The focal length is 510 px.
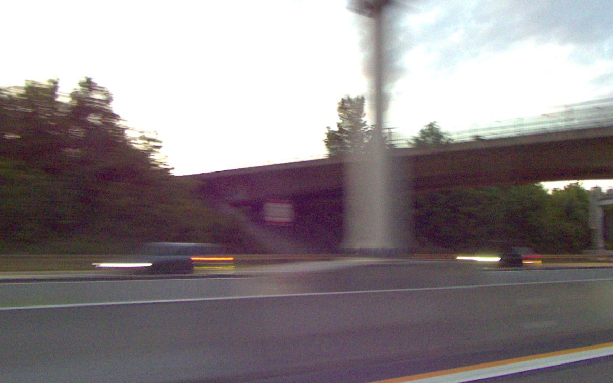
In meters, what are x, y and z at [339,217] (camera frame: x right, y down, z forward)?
(3.08, 2.34, 47.02)

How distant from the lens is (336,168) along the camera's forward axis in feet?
121

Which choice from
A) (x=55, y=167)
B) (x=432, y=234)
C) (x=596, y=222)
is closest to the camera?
(x=55, y=167)

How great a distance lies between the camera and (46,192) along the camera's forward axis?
103 feet

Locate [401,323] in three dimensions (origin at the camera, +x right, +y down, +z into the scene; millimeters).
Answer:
(1236, 1653, 6519)

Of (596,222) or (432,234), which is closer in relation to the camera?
(432,234)

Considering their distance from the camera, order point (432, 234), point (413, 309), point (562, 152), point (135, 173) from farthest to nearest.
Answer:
point (432, 234)
point (135, 173)
point (562, 152)
point (413, 309)

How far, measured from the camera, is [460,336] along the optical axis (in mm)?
6898

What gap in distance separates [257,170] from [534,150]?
1908 cm

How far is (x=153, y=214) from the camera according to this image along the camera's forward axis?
113 feet

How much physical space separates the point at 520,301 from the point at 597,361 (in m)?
1.53

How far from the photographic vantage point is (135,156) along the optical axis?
115ft

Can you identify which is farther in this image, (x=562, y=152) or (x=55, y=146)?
(x=55, y=146)

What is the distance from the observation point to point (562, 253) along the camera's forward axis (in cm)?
5404

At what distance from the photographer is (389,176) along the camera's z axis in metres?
9.25

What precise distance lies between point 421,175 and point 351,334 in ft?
98.7

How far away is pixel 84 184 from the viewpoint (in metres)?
33.3

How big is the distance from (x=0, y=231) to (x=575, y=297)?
30306 millimetres

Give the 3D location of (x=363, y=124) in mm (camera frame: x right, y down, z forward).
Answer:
(1013, -1155, 9378)

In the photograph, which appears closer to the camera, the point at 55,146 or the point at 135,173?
the point at 55,146

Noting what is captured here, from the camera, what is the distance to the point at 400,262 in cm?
878

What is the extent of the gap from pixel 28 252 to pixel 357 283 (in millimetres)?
27150

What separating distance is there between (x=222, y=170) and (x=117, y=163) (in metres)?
8.95
